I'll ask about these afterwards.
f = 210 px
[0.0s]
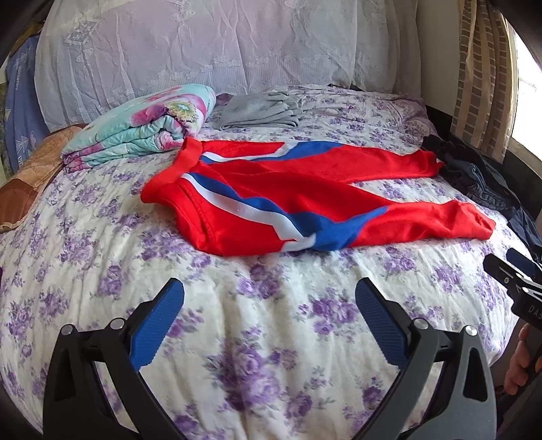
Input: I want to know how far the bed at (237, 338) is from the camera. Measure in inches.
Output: About 5.6 in.
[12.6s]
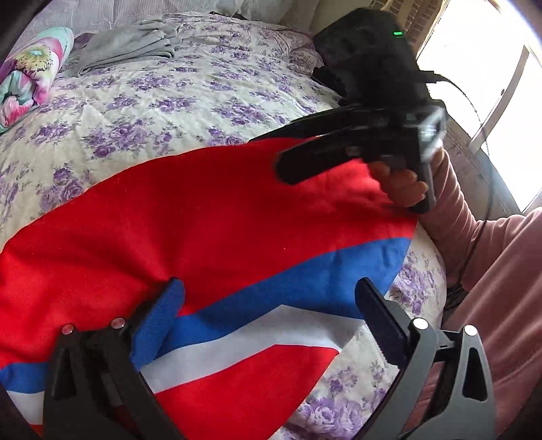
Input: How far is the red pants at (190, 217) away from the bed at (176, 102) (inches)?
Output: About 7.6 in.
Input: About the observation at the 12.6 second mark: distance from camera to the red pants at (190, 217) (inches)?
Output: About 4.8 in.
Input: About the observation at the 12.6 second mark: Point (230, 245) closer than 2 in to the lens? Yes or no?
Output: No.
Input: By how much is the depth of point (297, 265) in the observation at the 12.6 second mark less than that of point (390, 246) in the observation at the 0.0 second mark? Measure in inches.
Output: 3.5 in.
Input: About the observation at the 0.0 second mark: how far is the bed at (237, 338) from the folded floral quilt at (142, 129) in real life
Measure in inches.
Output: About 19.2 in.
